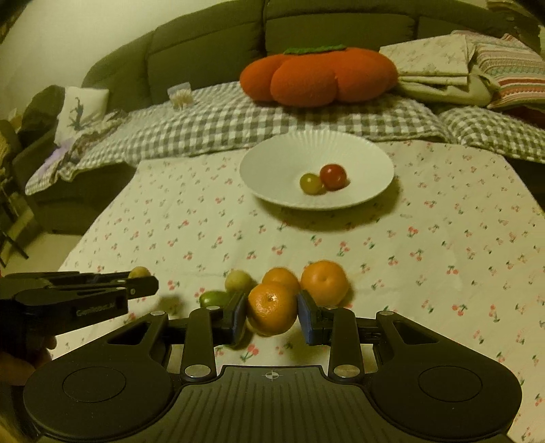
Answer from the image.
If a line-scan sensor read this frame column by column starting from the left edge, which would it capture first, the red fruit at <334, 176> or the green fruit at <215, 298>?
=> the green fruit
If a depth image from this camera shows near things brighter, would the yellow-green fruit at <311, 183> appear darker than the green fruit at <215, 298>?
=> yes
To nest the red fruit at <334, 176> onto the green fruit at <215, 298>, which horizontal direction must the red fruit at <334, 176> move as the camera sees it: right or left?
=> left
In a top-to-bottom list of what's in the photo, would the red fruit at <334, 176> be placed ahead of the green fruit at <215, 298>?
=> yes
